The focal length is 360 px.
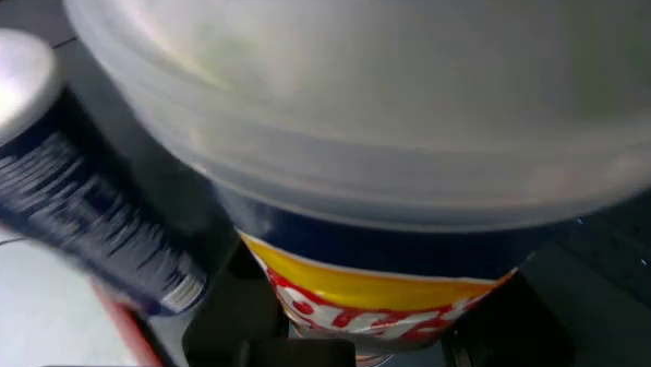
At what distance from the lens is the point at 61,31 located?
50.4 cm

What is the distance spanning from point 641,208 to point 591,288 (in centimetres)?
8.1

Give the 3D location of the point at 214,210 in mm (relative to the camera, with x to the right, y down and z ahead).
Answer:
(-100, 24, 324)

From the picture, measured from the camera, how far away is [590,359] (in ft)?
0.807

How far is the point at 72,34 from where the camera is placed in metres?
0.496

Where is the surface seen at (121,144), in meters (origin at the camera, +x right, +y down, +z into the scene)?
(-0.212, -0.040, 0.373)

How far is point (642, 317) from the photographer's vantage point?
0.262 meters

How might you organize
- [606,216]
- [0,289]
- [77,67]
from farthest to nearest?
1. [77,67]
2. [0,289]
3. [606,216]

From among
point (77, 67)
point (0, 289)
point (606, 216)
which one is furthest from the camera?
point (77, 67)

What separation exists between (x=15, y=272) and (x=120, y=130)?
0.161 m

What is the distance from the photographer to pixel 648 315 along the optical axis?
263 millimetres

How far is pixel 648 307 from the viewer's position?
0.872ft

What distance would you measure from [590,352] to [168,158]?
1.266ft

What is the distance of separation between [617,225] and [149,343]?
34.6 cm

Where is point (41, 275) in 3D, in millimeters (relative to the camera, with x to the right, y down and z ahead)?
(-250, 81, 316)

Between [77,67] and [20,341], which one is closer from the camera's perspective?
[20,341]

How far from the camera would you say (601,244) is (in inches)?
10.36

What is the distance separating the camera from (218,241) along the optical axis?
1.005 feet

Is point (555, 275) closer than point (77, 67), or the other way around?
point (555, 275)

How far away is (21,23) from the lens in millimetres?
521

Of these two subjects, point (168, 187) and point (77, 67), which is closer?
point (168, 187)

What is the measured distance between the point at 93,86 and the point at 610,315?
558mm

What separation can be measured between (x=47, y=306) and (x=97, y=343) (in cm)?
6.7
